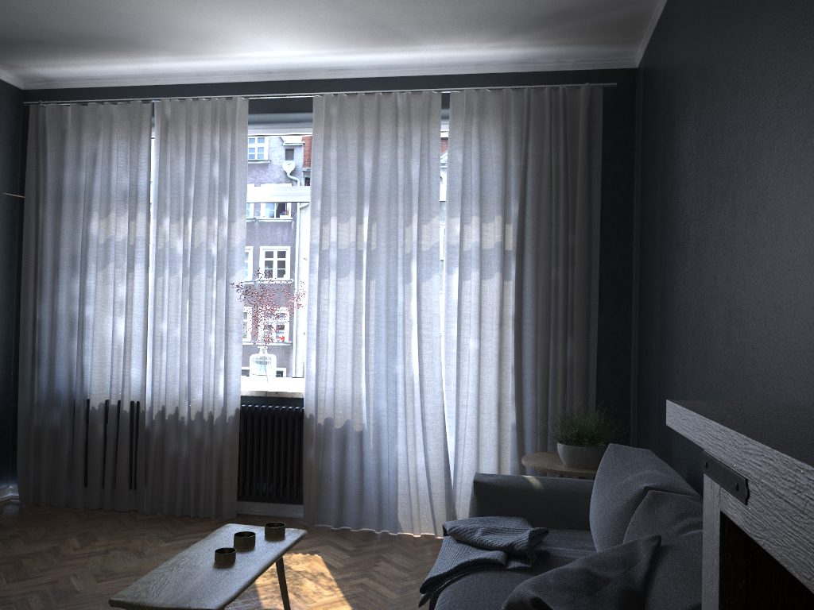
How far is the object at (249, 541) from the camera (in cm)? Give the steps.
Edge pixels: (214, 557), (285, 524)
True size ~ 25.6 cm
Apparent size = sqrt((285 - 214)**2 + (557 - 524)**2) = 78 px
Focal length ~ 700 px
Distance = focal length * true size / apparent size = 700 * 25.6 / 78 = 229.7 cm
